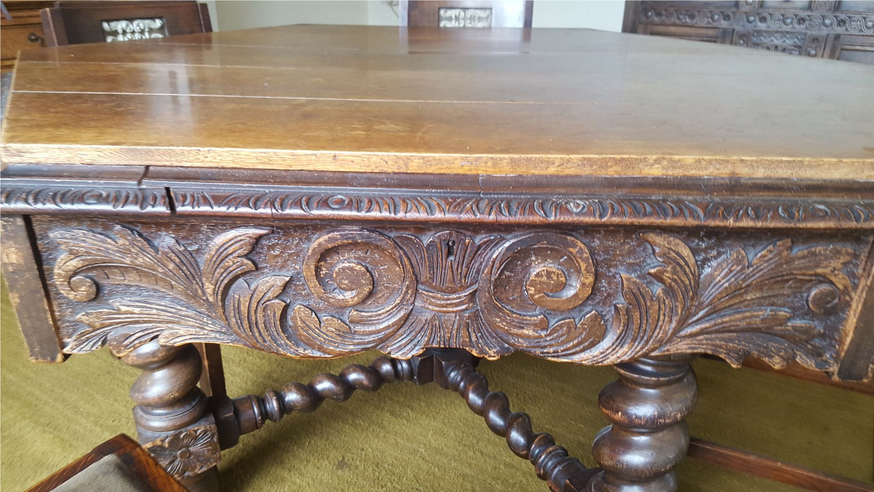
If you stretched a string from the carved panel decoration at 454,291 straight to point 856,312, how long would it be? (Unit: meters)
That's roughly 0.368 m.
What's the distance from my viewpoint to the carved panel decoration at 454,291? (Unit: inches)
Depth: 28.8 in.
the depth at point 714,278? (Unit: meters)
It's about 0.720 m away.
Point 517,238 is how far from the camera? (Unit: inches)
It's roughly 27.8 in from the lens.
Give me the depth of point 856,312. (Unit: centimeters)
72.7 cm or so.
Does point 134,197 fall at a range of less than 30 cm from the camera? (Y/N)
N
